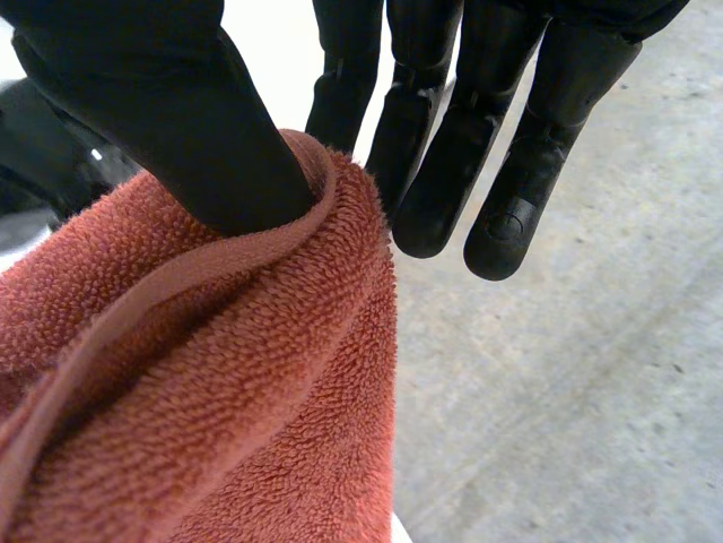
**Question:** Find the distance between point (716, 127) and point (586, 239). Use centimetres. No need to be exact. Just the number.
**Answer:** 24

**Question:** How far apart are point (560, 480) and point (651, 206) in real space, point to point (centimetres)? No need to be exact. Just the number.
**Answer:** 41

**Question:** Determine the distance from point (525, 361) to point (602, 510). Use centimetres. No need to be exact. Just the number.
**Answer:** 20

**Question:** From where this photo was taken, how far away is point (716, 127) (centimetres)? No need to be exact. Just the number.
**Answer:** 64

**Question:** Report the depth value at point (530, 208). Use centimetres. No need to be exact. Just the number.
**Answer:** 12

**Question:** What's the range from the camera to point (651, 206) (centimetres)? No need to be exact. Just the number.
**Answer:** 65

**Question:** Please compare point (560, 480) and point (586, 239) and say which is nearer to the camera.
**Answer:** point (560, 480)

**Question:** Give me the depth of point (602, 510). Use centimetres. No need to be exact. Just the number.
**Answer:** 54

